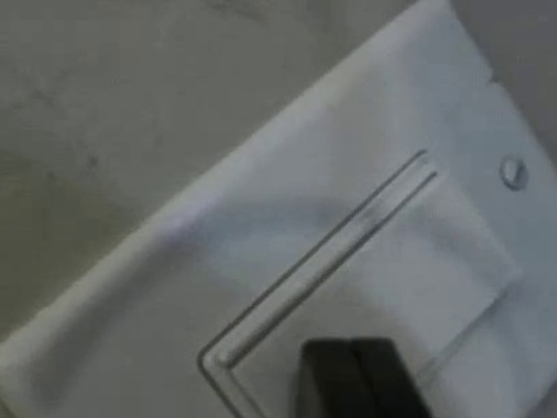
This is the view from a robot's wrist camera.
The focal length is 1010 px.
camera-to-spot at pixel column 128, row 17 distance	18.3 cm
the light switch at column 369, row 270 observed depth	19.6 cm
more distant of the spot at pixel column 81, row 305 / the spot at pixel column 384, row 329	the spot at pixel column 384, row 329
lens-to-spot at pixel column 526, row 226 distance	21.8 cm
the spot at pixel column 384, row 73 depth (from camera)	20.8 cm
